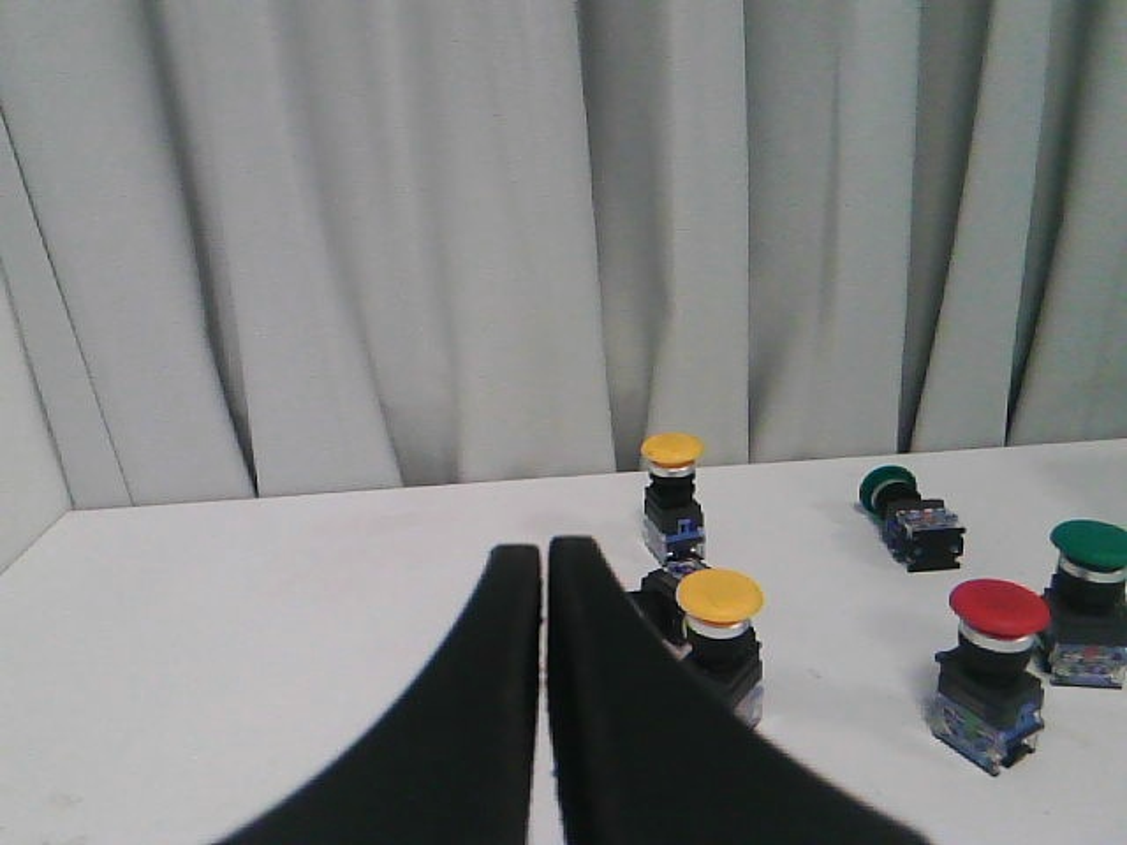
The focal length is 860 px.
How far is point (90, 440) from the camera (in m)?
0.666
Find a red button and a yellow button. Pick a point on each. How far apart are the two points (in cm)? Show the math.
Red button: at (999, 608), depth ≈ 36.3 cm
Yellow button: at (717, 597), depth ≈ 38.5 cm
Difference in the image plane ≈ 11.3 cm
Depth difference = 38.5 - 36.3 = 2.2 cm
Distance = √(difference in the image plane² + depth difference²) = √(11.3² + 2.2²) = 11.5 cm
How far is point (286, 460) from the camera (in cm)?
67.0
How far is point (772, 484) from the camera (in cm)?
64.9
